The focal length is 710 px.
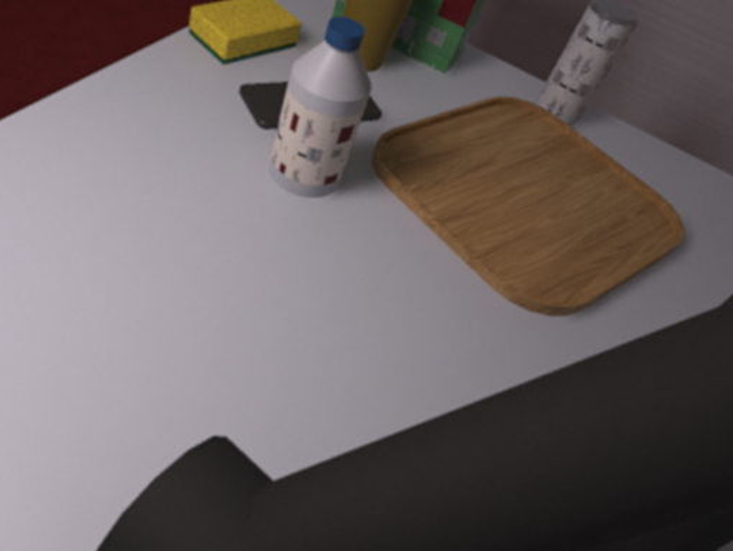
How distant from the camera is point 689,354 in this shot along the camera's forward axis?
269mm

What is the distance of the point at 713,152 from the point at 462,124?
605mm

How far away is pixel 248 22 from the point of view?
29.86 inches

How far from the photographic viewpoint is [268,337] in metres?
0.523

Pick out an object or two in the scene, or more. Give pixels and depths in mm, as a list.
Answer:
- tray [528,201]: 726 mm
- bottle [321,113]: 575 mm
- cup [380,2]: 745 mm
- sponge [244,27]: 748 mm

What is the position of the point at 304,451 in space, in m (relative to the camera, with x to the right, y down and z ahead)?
(-0.042, 0.117, 0.469)

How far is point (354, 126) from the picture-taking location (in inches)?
23.67

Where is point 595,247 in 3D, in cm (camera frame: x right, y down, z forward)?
(21.7, -2.7, 70.6)

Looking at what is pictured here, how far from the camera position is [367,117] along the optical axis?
0.743 metres

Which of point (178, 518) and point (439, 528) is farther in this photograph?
point (178, 518)

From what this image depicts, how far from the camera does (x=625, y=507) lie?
265mm

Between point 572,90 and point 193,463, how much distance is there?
0.658m

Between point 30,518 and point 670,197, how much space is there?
0.707 m

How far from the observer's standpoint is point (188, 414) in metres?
0.461

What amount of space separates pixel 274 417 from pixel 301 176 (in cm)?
23.4

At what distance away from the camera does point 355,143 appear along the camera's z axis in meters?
0.718

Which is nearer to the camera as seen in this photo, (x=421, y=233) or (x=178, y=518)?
(x=178, y=518)

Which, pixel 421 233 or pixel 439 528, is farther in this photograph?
pixel 421 233
